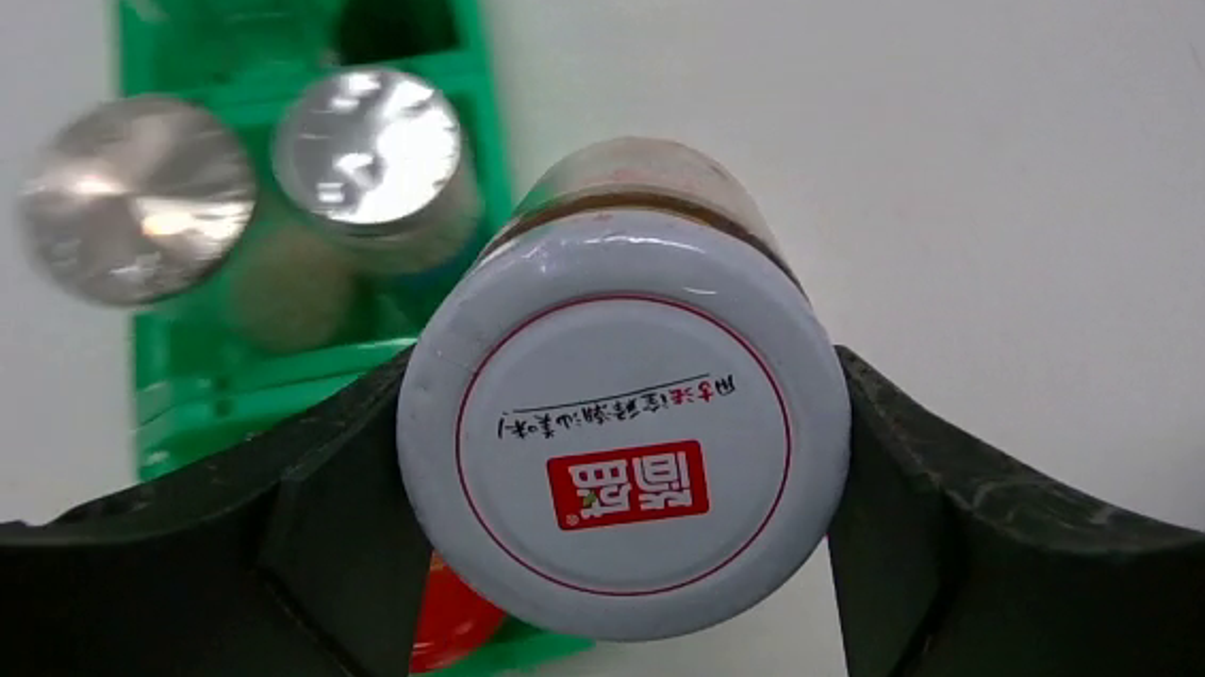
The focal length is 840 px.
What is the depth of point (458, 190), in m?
0.291
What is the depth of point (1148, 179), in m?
0.472
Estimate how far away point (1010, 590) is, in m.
0.063
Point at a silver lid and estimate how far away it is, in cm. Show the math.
Location: (139, 196)
Endpoints: (56, 282), (219, 119)
Span in pixels = sqrt((219 - 56)^2 + (282 - 119)^2) = 231 px
Actual span: about 6.8 cm
Depth = focal length * actual span / span in pixels = 840 * 6.8 / 231 = 24.7 cm
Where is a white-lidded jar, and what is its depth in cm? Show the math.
Location: (626, 414)
Endpoints: (468, 275), (813, 549)
Span in pixels = sqrt((813 - 468)^2 + (549 - 275)^2) = 441 px
Actual span: about 5.9 cm
Depth = focal length * actual span / span in pixels = 840 * 5.9 / 441 = 11.2 cm
